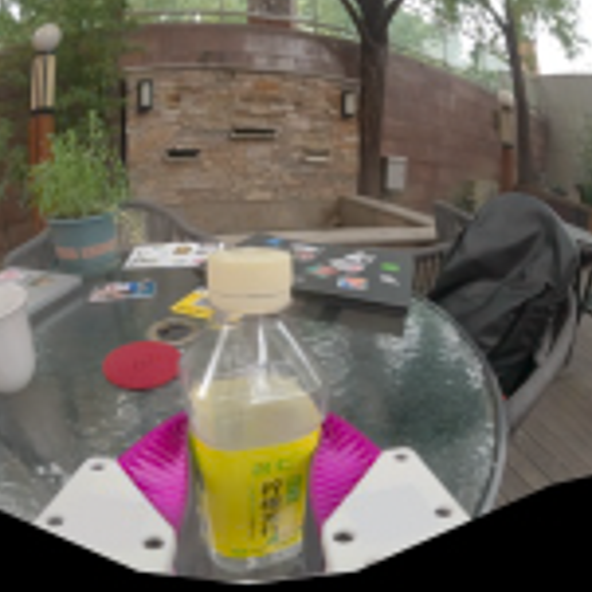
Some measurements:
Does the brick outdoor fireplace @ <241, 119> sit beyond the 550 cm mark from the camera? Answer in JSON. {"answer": false}
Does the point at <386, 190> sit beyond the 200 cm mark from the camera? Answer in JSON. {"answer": true}
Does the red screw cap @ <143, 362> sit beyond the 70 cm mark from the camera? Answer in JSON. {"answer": false}
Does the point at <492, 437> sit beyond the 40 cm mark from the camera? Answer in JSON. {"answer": false}
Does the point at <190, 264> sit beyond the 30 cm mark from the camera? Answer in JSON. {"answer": true}
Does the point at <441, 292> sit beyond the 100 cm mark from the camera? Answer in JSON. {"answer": false}
